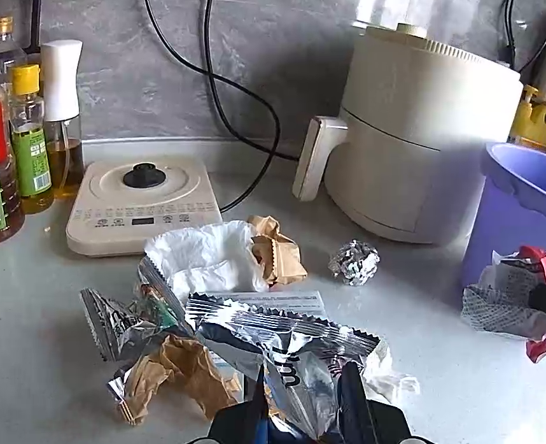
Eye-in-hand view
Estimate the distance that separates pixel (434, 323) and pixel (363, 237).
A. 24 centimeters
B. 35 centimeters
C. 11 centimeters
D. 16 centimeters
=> D
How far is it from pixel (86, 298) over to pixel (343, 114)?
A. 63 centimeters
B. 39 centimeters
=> B
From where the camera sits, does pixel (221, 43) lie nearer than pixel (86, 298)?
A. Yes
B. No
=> B
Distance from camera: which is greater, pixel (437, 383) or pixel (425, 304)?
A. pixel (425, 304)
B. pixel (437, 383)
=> A
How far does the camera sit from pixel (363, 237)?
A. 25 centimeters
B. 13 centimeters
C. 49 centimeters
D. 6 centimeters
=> C
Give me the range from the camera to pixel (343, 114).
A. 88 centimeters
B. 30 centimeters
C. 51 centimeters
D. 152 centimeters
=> C
